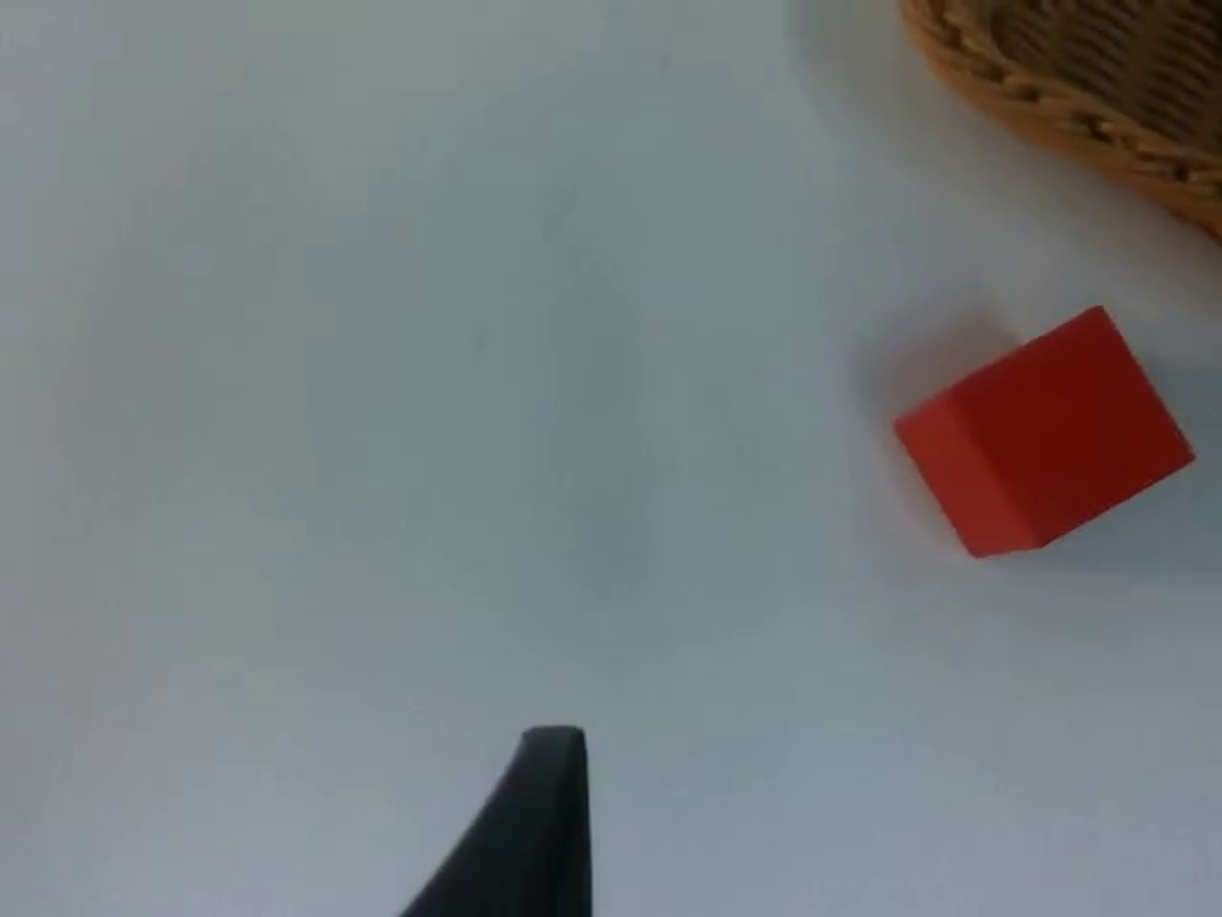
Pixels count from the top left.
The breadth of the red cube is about 6.5 centimetres.
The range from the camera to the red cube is 30.6 centimetres.
